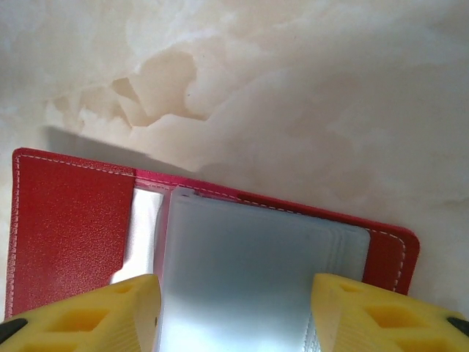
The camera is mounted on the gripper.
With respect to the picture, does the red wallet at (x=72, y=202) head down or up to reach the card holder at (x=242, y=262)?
down
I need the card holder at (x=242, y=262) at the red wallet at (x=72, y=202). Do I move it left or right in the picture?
left
